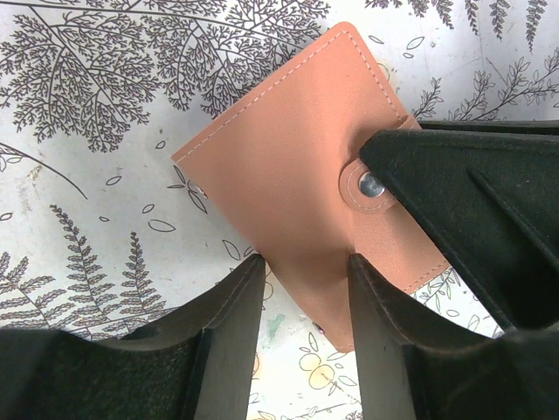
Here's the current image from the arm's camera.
Taking depth into account, point (529, 270) and point (231, 260) are 10.8 cm apart.
The z-distance from the camera to point (364, 290) is 10.2 cm.
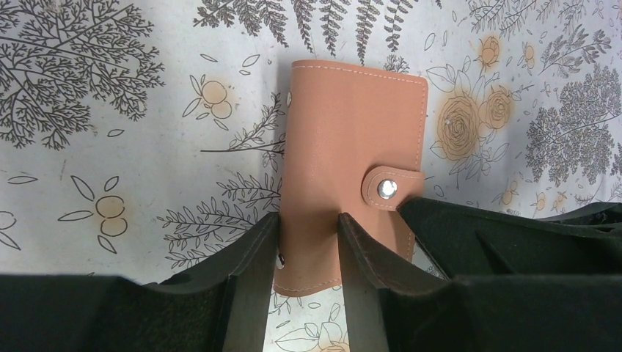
Taking depth into account, point (196, 224) and point (573, 246) are 16.5 cm apart.
The z-distance from the camera to point (573, 246) is 13.6 cm.
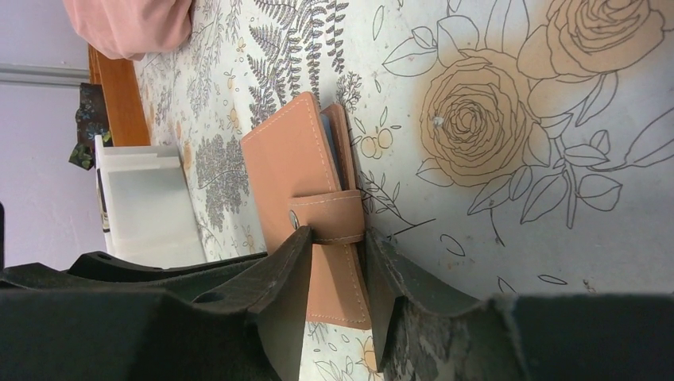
Taking depth into account, point (60, 152) and point (301, 101) are 77.3 cm apart.
The z-distance from the camera to point (50, 309) is 3.3 cm.
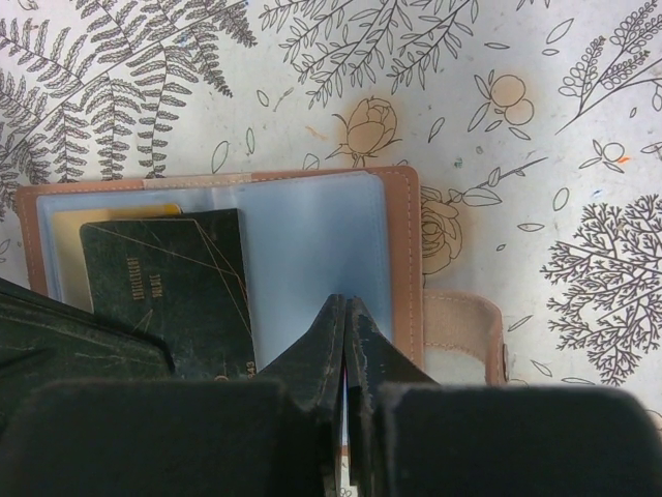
Taking depth into account, point (110, 331) and point (603, 141) are 17.0 cm apart.
The z-distance from the camera to point (552, 198) is 13.8 cm.
